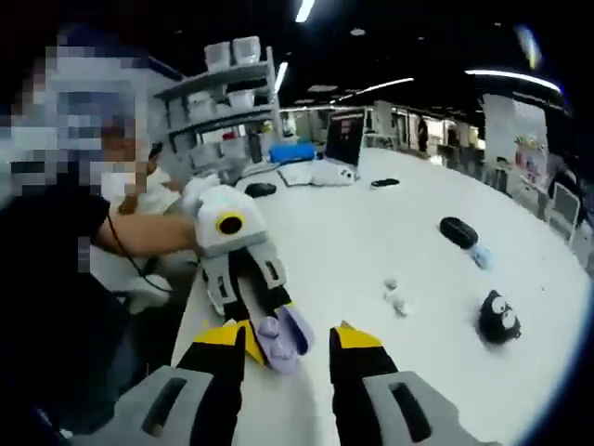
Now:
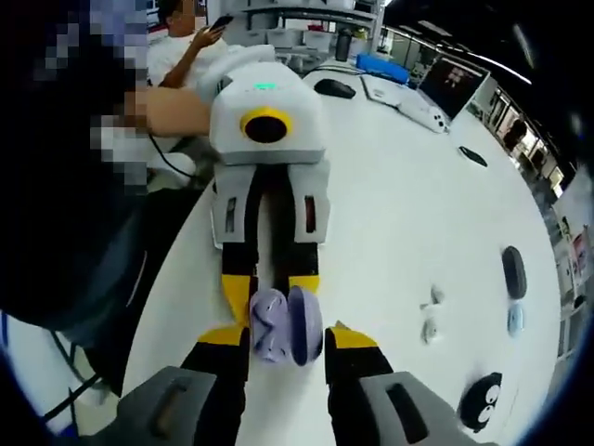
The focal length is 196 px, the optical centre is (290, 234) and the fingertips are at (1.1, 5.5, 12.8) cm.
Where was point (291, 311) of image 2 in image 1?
[285, 323]
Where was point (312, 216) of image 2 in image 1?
[273, 270]
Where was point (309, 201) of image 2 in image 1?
[268, 263]
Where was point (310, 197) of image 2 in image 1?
[268, 261]
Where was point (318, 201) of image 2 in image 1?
[274, 262]
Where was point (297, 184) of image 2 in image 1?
[257, 256]
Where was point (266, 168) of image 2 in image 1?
[234, 253]
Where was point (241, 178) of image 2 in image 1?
[221, 262]
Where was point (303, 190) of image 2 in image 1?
[262, 258]
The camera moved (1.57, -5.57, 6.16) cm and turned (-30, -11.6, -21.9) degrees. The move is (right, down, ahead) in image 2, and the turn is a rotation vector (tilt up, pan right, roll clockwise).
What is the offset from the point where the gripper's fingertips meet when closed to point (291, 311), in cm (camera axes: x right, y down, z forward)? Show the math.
In image 1: (285, 323)
Lens distortion: small
Corrected for the turn = (285, 323) rotated by (30, 11.6, 21.9) degrees = (312, 217)
Disparity in y = 217 - 311 = -94 px
Pixels from centre = 217 - 234 = -17 px
Depth = (focal length * move down - pixels from centre * move ahead) / disparity = (196 * (-5.57) - (-17) * 6.16) / (-94) = (-1091.72 - (-104.72)) / (-94) = -987 / (-94) = 10.5 cm
Right of the camera ≈ 0.1 cm
Down from the camera ≈ 4.3 cm
Offset = (right, down, depth) - fingertips = (0.1, 4.3, 10.5) - (1.1, 5.5, 12.8) = (-1.0, -1.2, -2.3) cm
Between the fingers? maybe
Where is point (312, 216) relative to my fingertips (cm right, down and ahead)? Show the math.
In image 1: (273, 270)
Lens distortion: small
Corrected for the turn = (273, 270) rotated by (30, 11.6, 21.9) degrees = (321, 165)
Disparity in y = 165 - 216 = -51 px
Pixels from centre = 165 - 234 = -69 px
Depth = (focal length * move down - pixels from centre * move ahead) / disparity = (196 * (-5.57) - (-69) * 6.16) / (-51) = (-1091.72 - (-425.04)) / (-51) = -666.68 / (-51) = 13.1 cm
Right of the camera = (x - centre x) * depth / focal length = (312 - 290) * 13.1 / 196 = 1.5 cm
Down from the camera = (y - centre y) * depth / focal length = (216 - 234) * 13.1 / 196 = -1.2 cm
Offset = (right, down, depth) - fingertips = (1.5, -1.2, 13.1) - (1.1, 5.5, 12.8) = (0.4, -6.7, 0.3) cm
Between the fingers? no
